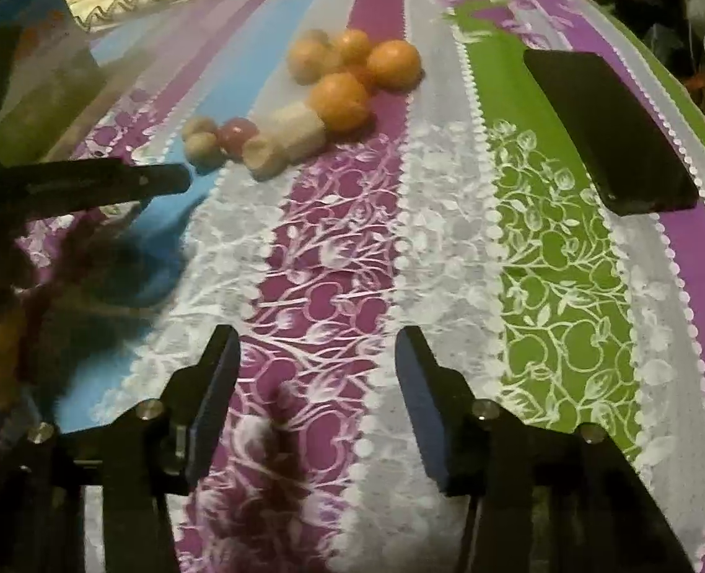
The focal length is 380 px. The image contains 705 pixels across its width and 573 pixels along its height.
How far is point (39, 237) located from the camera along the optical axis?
0.751 feet

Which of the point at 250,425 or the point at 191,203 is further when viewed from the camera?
the point at 191,203

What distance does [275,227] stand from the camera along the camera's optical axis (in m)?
0.20

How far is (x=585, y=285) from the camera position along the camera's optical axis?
149mm

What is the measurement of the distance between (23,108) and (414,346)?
0.37 m

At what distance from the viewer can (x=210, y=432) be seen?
3.20 inches

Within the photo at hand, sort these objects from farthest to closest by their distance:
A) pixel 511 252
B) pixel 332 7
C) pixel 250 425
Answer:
pixel 332 7 > pixel 511 252 > pixel 250 425

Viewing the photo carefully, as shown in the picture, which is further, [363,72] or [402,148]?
[363,72]

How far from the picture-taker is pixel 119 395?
15.4 cm

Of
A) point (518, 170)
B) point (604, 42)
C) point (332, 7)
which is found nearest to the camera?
point (518, 170)

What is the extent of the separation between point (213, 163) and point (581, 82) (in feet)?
0.89

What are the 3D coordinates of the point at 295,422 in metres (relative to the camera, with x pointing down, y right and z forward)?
(0.054, -0.021, 0.142)

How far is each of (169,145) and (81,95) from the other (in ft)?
0.55

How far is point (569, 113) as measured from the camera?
0.645 feet

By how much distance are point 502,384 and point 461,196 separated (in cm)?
9.7

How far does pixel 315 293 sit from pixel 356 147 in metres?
0.10

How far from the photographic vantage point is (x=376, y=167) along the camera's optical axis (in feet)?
0.69

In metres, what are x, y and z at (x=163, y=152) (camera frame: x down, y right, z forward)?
(-0.102, -0.146, 0.256)

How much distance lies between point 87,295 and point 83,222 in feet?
0.24

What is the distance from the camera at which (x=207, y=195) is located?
22.4cm

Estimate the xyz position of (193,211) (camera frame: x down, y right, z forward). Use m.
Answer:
(-0.045, -0.098, 0.217)

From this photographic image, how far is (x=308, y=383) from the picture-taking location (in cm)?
15.0
